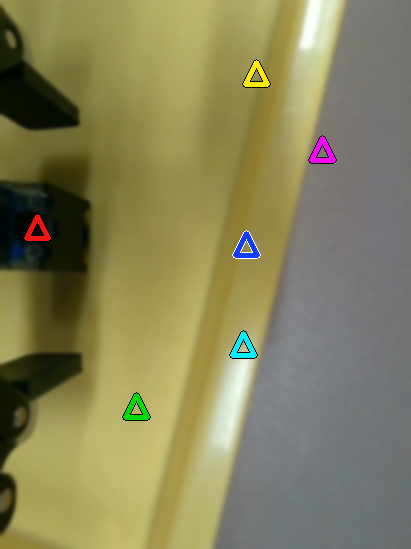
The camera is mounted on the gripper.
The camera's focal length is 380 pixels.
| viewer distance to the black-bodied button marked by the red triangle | 12.5 centimeters. |
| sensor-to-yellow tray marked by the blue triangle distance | 12.4 centimeters. |
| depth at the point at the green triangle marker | 15.3 centimeters. |
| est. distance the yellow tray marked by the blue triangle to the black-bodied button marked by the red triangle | 6.9 centimeters. |
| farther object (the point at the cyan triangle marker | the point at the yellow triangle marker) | The point at the yellow triangle marker. |
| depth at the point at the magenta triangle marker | 14.5 centimeters. |
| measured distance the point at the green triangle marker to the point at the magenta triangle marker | 12.4 centimeters. |
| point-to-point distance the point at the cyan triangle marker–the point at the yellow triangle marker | 10.5 centimeters. |
